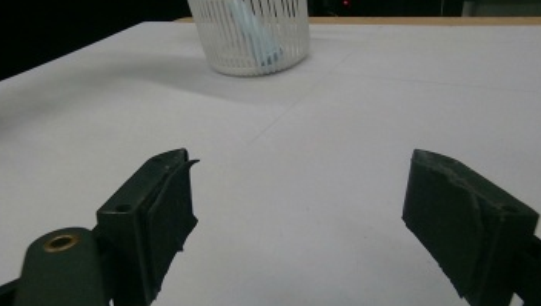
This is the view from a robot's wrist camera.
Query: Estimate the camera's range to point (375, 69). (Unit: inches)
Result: 12.9 inches
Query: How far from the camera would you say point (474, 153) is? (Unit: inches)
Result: 8.1 inches
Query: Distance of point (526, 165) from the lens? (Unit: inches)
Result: 7.5 inches
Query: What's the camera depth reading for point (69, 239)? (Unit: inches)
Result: 2.7 inches
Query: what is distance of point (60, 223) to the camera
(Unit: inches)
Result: 8.7 inches
